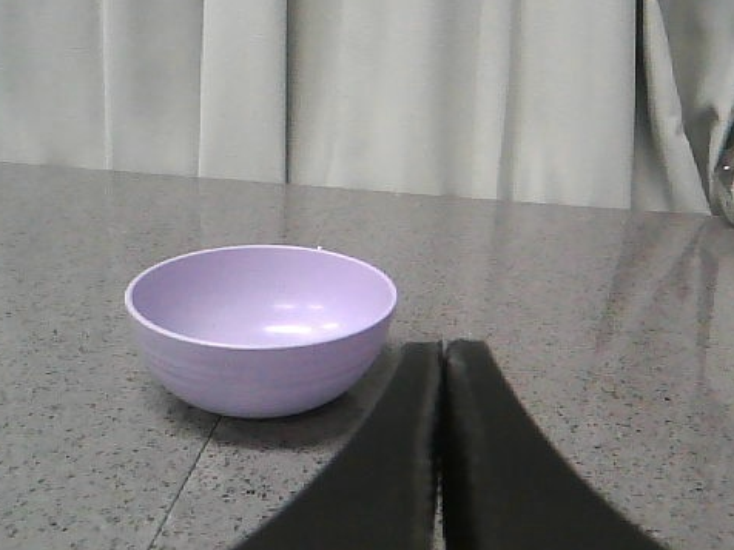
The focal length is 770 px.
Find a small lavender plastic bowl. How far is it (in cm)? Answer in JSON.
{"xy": [264, 330], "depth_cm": 44.3}
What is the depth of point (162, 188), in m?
0.790
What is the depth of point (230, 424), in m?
0.381
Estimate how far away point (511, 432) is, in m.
0.090
